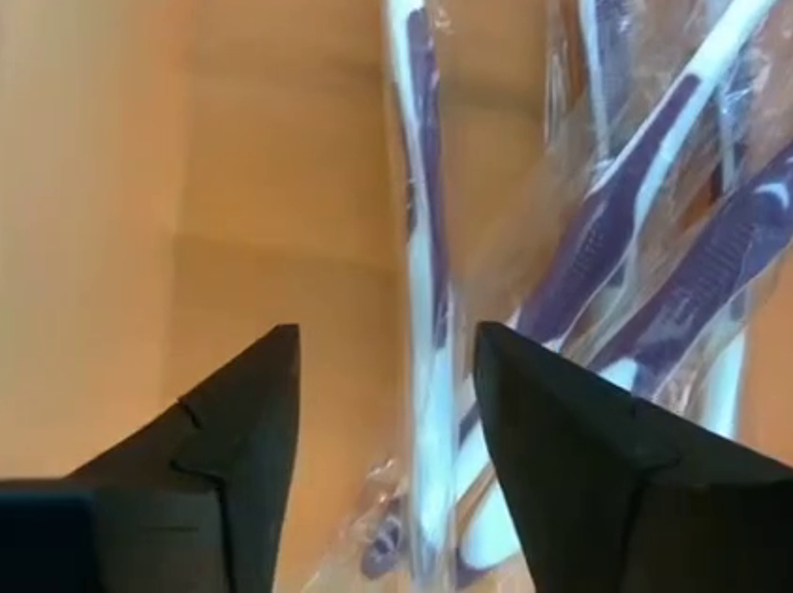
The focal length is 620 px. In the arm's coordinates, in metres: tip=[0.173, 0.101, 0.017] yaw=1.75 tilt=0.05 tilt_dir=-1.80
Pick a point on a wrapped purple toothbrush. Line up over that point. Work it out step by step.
Wrapped purple toothbrush: pixel (416, 181)
Where the gripper would land: (398, 297)
Gap right in the picture: about 0.003 m
Gap up in the picture: about 0.026 m
Picture right, in the arm's axes = (cos(yaw), sin(yaw)) = (cos(1.75), sin(1.75)) = (-0.178, 0.984)
Picture up, in the arm's axes = (-sin(yaw), cos(yaw)) = (-0.984, -0.178)
Move = gap right * picture right + gap up * picture up = 0.003 * (-0.178, 0.984) + 0.026 * (-0.984, -0.178) = (-0.026, -0.002) m
New position = tip + move = (0.173, 0.101) + (-0.026, -0.002) = (0.147, 0.099) m
Distance to move = sqrt((-0.026)^2 + (-0.002)^2) = 0.026 m
Lined up to begin with (within 0.02 m)? 0.026 >= 0.02, so no
